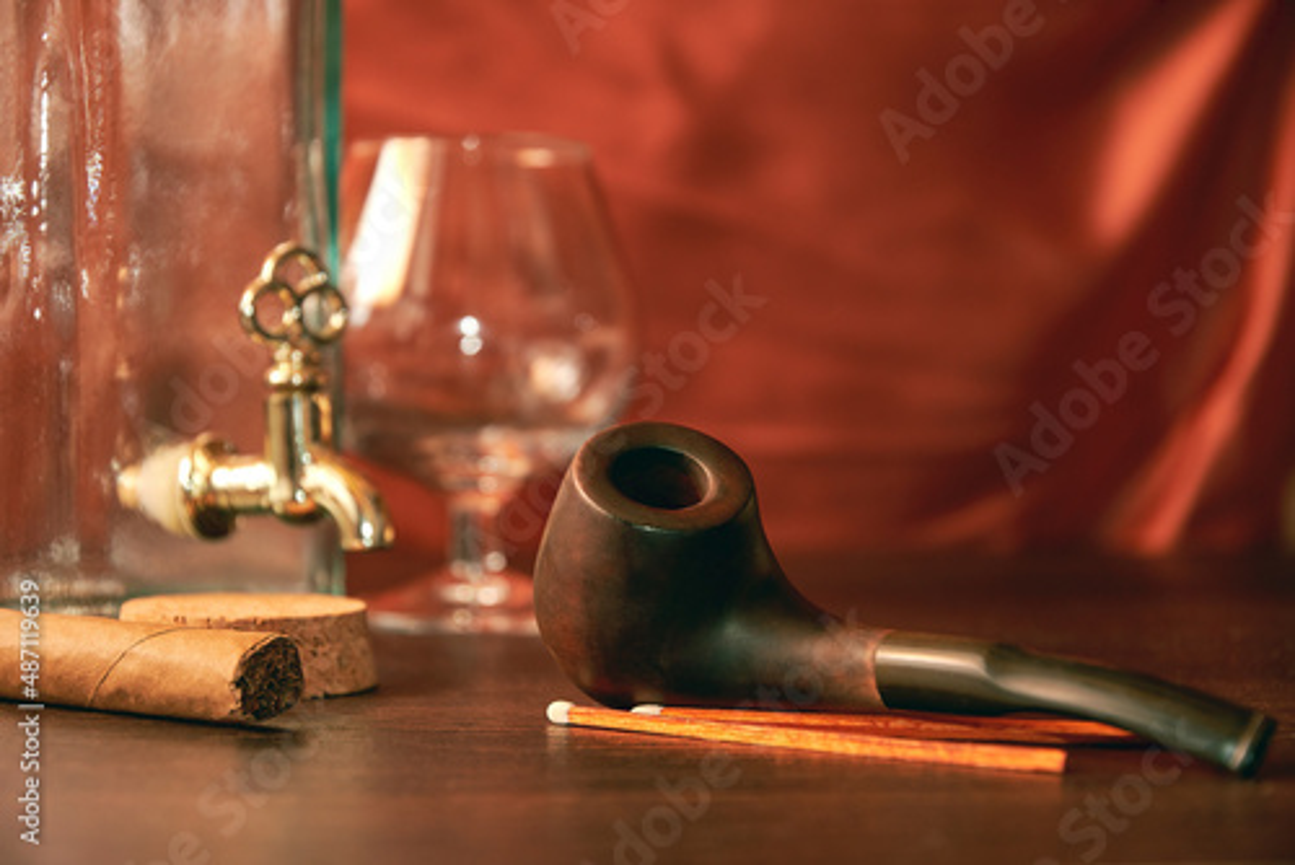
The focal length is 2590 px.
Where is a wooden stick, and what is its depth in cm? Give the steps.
Location: (819, 739)
Opposite edges: (550, 713), (1063, 765)
Apparent size = √((1063 - 550)² + (765 - 713)²) = 516 px
Physical size ≈ 8.8 cm
Distance from the camera = focal length · physical size / apparent size = 2590 · 8.8 / 516 = 44.2 cm
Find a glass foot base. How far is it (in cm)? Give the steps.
Location: (457, 607)
Opposite edges: (369, 609), (532, 602)
Apparent size = √((532 - 369)² + (609 - 602)²) = 163 px
Physical size ≈ 4.2 cm
Distance from the camera = focal length · physical size / apparent size = 2590 · 4.2 / 163 = 66.7 cm
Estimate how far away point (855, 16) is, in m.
0.870
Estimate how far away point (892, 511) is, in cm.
88.4
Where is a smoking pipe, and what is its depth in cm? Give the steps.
Location: (760, 640)
Opposite edges: (542, 542), (1257, 760)
Apparent size = √((1257 - 542)² + (760 - 542)²) = 747 px
Physical size ≈ 13.6 cm
Distance from the camera = focal length · physical size / apparent size = 2590 · 13.6 / 747 = 47.2 cm
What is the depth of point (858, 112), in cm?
87.3
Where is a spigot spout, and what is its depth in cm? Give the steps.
Location: (288, 431)
Opposite edges: (226, 534), (322, 265)
Apparent size = √((322 - 226)² + (534 - 265)²) = 286 px
Physical size ≈ 6.1 cm
Distance from the camera = focal length · physical size / apparent size = 2590 · 6.1 / 286 = 55.2 cm
